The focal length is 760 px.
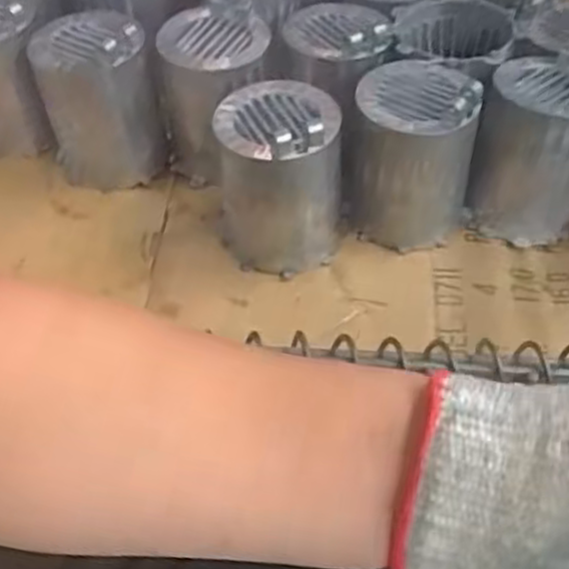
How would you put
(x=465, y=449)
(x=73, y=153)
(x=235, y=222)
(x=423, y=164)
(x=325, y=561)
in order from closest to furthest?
(x=465, y=449) → (x=325, y=561) → (x=423, y=164) → (x=235, y=222) → (x=73, y=153)

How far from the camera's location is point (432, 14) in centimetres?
60.8

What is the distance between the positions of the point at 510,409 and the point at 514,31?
1.337 ft

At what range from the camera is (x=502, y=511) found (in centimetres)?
22.6

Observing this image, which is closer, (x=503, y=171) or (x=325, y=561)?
(x=325, y=561)

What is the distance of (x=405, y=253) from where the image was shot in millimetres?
580

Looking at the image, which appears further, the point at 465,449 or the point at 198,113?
the point at 198,113

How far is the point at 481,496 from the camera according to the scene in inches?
9.00

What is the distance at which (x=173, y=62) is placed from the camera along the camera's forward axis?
1.885 feet

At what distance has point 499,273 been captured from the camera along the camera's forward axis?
0.561m

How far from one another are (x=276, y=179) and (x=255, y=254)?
0.285 feet

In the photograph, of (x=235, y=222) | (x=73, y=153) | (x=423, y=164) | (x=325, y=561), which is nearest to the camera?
(x=325, y=561)

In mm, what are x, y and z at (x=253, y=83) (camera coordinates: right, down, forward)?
(-21, -143, 548)

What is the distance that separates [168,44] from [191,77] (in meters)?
0.038

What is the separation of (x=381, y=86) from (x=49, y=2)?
31.3cm

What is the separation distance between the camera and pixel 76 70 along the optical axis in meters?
0.568

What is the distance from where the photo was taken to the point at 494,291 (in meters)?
0.549

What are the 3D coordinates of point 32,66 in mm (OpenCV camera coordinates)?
(-190, -165, 590)

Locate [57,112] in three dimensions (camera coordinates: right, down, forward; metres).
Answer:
(-0.175, -0.133, 0.601)

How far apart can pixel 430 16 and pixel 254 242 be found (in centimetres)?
23.2

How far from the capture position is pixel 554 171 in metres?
0.542

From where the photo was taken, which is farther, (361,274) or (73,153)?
(73,153)

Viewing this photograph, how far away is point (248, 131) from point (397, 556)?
0.335 metres
